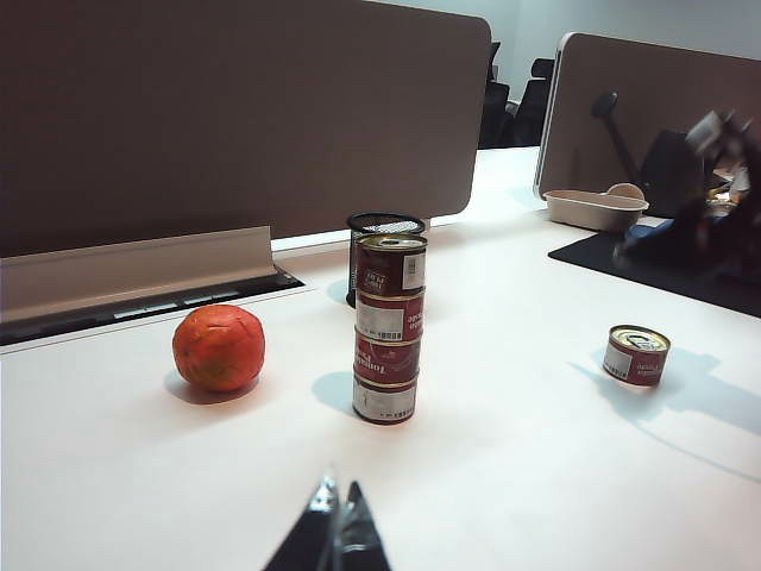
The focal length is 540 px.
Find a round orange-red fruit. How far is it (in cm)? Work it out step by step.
Location: (218, 344)
Edge pixels: (173, 347), (264, 347)
Size in the image = 264 - 173 = 91 px
Actual size ≈ 7.0 cm
Distance = focal length × actual size / size in the image = 540 × 7.0 / 91 = 41.5 cm
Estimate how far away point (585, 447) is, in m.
0.414
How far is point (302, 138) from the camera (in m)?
0.749
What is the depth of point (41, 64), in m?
0.547
